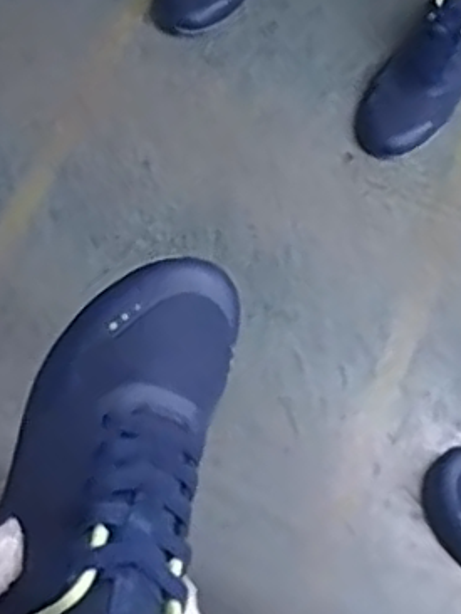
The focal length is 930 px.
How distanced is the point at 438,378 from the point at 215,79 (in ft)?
1.12

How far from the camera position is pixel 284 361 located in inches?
30.89

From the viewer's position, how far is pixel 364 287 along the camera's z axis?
0.81 m

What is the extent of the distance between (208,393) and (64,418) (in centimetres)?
6.6

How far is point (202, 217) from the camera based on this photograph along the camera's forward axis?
0.82m

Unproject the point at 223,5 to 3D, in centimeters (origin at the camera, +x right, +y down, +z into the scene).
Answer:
(-0.6, -28.8, 86.9)

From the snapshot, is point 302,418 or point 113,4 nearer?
point 302,418

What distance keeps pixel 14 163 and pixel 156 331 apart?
0.46 meters

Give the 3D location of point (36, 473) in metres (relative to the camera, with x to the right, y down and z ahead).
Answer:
(-0.080, 0.068, 0.393)

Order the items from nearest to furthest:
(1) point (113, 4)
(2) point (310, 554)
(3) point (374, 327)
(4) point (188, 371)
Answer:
(4) point (188, 371)
(2) point (310, 554)
(3) point (374, 327)
(1) point (113, 4)

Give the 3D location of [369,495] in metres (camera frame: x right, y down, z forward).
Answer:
(0.108, 0.145, 0.743)

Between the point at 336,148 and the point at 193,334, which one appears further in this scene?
the point at 336,148

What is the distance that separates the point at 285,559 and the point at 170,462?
1.170 ft

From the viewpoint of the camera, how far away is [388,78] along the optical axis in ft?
2.77

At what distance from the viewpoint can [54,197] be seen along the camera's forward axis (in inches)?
32.07

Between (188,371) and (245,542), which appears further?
(245,542)

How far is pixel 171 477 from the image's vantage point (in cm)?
39.6

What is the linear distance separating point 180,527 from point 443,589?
41.0 centimetres

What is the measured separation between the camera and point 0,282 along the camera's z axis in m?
0.78

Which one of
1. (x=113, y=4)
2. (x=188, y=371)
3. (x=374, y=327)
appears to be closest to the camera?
(x=188, y=371)

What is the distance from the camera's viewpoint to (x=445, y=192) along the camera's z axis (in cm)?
84.8

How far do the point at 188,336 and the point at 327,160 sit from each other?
1.542ft

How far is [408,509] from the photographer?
74.7cm
